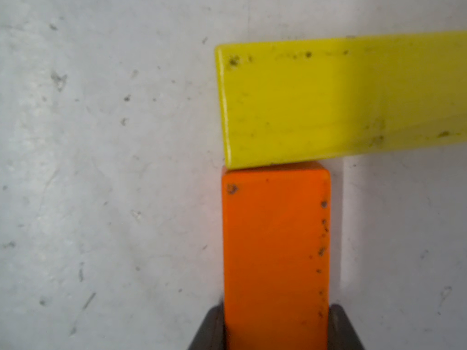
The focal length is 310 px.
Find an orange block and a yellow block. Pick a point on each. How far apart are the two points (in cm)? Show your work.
Orange block: pixel (276, 253), depth ≈ 8.0 cm
Yellow block: pixel (376, 101), depth ≈ 8.0 cm
Difference in the image plane ≈ 4.5 cm
Depth difference = 8.0 − 8.0 = 0.0 cm
Distance = √(difference in the image plane² + depth difference²) = √(4.5² + 0.0²) = 4.5 cm
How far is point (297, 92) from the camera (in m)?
0.076
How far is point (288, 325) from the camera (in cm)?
8.3
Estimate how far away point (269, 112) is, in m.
0.076
